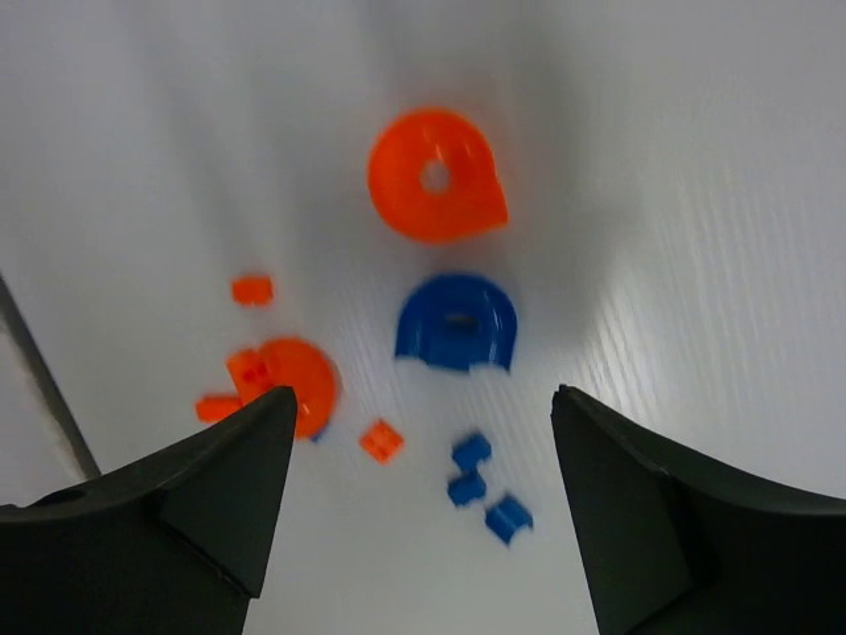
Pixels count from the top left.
Which would hide a smaller part of the camera image when carried close to the lens, the orange rounded lego located at <436, 191> or the orange brick located at <380, 442>? -> the orange brick
If both sat the same distance from one lamp, which of the orange brick located at <380, 442> or the orange rounded lego located at <436, 191> would cast the larger shadow? -> the orange rounded lego
